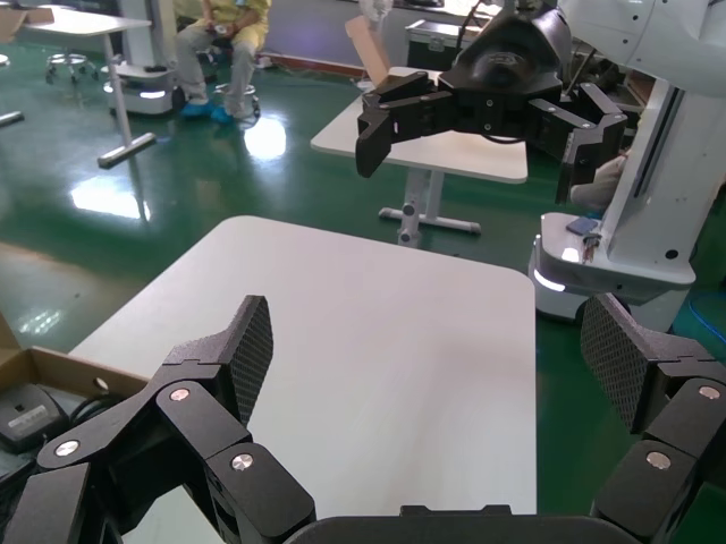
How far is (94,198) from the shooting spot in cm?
262.8

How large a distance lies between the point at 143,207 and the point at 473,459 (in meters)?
2.43

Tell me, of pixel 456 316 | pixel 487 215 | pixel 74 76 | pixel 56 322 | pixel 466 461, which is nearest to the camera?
pixel 466 461

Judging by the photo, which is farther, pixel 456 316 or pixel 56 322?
pixel 56 322

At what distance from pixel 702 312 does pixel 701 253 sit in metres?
0.66

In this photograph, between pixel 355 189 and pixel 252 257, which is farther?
pixel 355 189

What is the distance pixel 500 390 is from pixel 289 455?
27.8 centimetres

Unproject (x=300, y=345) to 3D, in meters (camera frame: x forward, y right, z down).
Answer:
(0.691, -0.086, 0.102)

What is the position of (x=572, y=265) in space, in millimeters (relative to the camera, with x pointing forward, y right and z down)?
(1816, 790, -24)

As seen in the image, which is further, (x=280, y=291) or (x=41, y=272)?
(x=41, y=272)

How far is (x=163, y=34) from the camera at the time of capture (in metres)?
3.43

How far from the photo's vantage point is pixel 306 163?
3.20 meters

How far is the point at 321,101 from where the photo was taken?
450.9 cm

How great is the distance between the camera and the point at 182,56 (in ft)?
11.39

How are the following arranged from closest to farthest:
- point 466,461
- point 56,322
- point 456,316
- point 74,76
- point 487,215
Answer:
point 466,461
point 456,316
point 56,322
point 487,215
point 74,76

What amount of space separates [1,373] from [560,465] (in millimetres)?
1425

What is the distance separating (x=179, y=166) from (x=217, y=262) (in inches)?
96.09

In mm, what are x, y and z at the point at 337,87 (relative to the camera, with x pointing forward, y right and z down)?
(4981, -248, -1847)

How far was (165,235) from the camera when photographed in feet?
7.69

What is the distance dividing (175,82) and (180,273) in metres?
3.30

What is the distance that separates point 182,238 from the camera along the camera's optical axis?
2325mm

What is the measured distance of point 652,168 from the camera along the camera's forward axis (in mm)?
1595

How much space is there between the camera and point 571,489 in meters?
1.39
